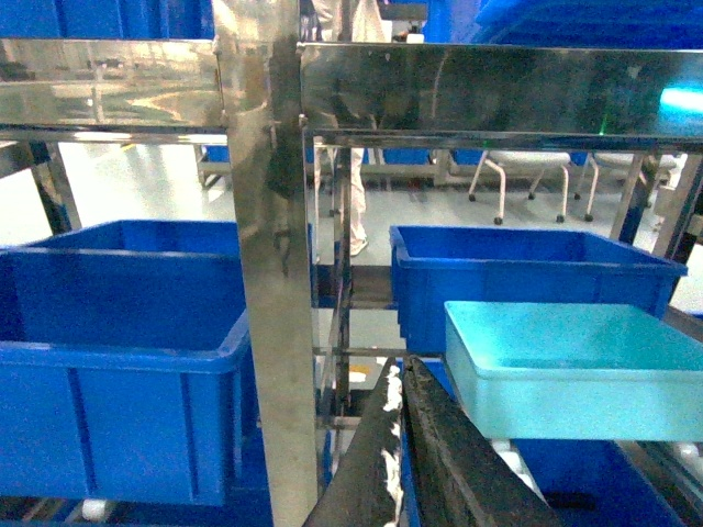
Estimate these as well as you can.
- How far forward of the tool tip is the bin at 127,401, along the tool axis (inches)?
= 8.3
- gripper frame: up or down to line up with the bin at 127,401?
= down
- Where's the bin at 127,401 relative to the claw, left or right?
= left
